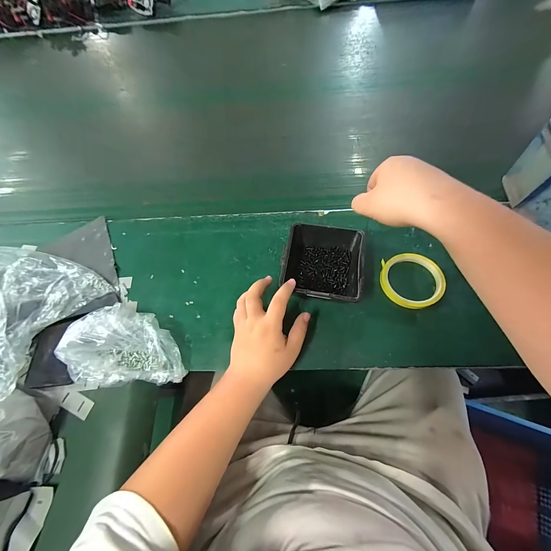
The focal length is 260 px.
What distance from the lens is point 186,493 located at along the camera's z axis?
0.943 ft

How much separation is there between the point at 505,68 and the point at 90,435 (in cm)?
130.3

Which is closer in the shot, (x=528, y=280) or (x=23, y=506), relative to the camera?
(x=528, y=280)

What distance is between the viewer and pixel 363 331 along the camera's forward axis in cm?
41.1

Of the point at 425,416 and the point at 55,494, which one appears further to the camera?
the point at 425,416

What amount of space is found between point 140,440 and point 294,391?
0.79m

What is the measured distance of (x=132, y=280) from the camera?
475 mm

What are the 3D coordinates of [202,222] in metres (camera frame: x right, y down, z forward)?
(-0.143, -0.103, 0.515)

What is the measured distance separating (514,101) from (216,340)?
1036 millimetres

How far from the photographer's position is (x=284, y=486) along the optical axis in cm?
36.7

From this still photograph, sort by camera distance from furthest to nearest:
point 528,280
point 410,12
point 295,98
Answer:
point 410,12 → point 295,98 → point 528,280

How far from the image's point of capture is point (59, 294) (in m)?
0.45

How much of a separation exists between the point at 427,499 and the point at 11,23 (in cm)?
171.7

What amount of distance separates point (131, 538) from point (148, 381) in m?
0.17

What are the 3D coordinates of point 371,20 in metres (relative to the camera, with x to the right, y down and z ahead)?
(0.298, -0.795, 0.823)

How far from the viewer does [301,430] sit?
0.49 m

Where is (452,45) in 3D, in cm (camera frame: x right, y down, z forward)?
(59.3, -77.3, 88.7)

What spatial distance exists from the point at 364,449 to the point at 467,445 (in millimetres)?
167

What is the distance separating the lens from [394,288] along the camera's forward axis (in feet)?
1.42

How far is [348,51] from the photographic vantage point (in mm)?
749

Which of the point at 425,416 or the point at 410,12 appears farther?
the point at 410,12

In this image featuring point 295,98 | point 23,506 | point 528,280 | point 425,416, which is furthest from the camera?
point 295,98

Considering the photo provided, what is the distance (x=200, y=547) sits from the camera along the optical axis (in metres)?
0.39
